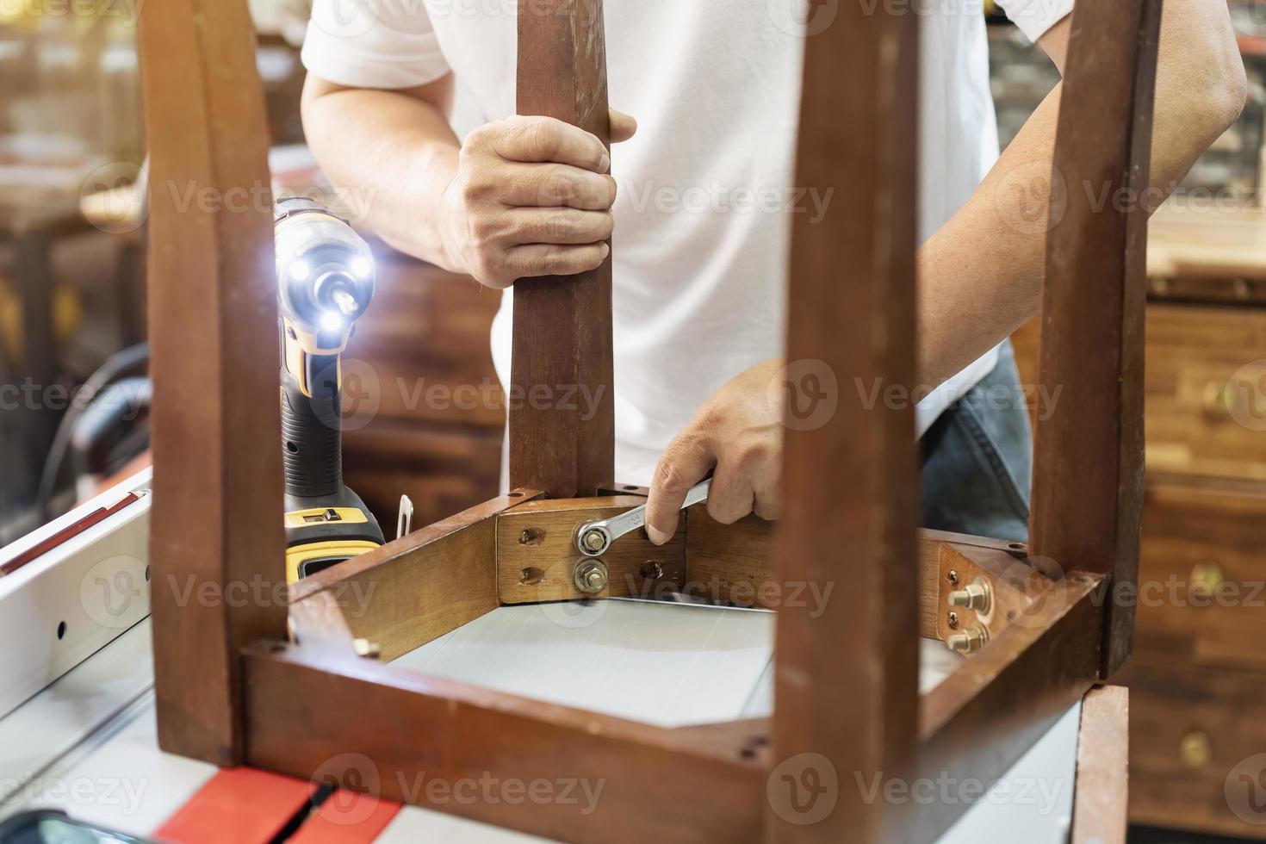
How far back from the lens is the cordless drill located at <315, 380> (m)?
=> It's 1.001 m away.
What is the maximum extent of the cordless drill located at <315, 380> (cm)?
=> 19.7 cm or so.
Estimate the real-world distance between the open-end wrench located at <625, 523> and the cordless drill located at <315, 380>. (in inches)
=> Just about 7.3 in.
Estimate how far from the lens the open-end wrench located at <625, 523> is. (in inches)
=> The open-end wrench located at <625, 523> sits about 38.2 in away.
